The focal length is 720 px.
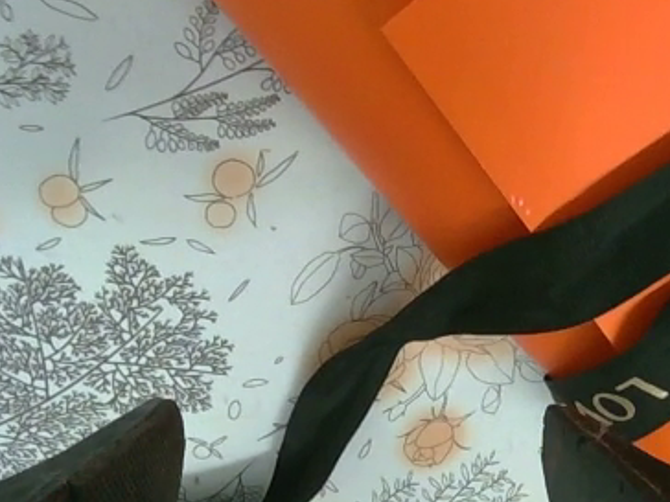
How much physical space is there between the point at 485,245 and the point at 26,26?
12.5 cm

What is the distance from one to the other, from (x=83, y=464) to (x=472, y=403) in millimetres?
149

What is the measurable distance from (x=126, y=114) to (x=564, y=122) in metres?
0.113

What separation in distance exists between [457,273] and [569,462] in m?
0.059

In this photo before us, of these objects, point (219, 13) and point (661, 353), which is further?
point (219, 13)

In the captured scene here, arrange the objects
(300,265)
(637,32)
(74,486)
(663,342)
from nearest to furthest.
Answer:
(74,486) < (637,32) < (663,342) < (300,265)

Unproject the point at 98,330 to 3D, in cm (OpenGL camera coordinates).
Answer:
(-7.1, -2.4, -21.7)

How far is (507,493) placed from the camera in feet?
0.794

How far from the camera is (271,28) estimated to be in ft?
0.477

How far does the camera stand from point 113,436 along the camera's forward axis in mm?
119

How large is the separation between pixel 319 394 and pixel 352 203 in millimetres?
60

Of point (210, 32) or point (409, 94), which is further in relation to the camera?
point (210, 32)

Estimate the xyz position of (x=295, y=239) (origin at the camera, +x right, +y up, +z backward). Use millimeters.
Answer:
(-11, 3, -207)

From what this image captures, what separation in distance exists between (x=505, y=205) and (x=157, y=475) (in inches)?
3.49

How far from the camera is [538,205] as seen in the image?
0.149m

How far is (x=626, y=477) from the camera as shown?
96mm

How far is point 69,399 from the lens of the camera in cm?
22.6

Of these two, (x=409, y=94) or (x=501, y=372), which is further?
(x=501, y=372)

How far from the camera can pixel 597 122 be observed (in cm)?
14.1

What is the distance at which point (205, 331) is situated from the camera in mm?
218

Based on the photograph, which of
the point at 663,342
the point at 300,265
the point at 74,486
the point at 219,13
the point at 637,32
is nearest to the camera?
the point at 74,486

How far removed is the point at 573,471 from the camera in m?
0.121

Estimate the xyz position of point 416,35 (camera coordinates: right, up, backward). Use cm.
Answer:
(1.5, 3.8, -13.2)
